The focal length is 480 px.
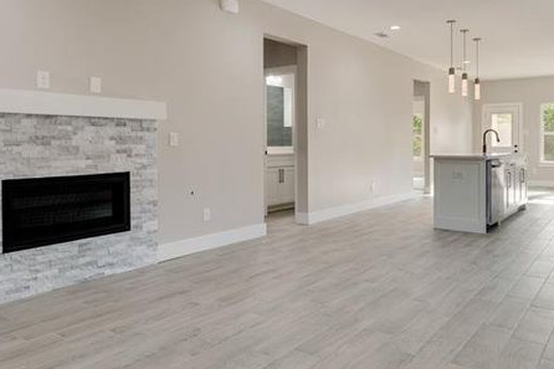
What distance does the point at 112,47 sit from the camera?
402 centimetres

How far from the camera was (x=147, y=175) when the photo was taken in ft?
14.3

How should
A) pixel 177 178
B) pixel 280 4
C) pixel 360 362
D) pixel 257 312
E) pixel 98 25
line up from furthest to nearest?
pixel 280 4 > pixel 177 178 > pixel 98 25 > pixel 257 312 > pixel 360 362

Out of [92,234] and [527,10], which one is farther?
[527,10]

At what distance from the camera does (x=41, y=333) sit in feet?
9.85

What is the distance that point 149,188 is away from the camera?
173 inches

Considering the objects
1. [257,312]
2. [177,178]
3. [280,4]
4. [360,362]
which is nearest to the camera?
[360,362]

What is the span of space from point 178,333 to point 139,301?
27.4 inches

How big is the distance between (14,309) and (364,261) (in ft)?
9.09

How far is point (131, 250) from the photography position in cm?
430

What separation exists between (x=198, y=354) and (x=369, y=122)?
18.8 feet

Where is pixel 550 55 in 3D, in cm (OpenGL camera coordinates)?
(513, 243, -836)

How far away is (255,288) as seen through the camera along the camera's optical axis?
3.72 metres

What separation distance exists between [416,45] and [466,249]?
4.23 meters

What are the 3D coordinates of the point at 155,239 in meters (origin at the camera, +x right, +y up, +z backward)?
(-1.08, -0.47, -4.49)

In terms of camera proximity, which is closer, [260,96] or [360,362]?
[360,362]

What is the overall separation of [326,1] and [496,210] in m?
3.31

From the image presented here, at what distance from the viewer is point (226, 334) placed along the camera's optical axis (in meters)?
2.89

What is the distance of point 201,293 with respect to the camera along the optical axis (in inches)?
142

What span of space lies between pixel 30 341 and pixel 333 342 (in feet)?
5.61

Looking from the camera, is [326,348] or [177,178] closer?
[326,348]

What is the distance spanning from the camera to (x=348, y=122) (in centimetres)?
716

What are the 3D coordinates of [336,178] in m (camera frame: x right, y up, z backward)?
(0.89, 0.12, -6.98)
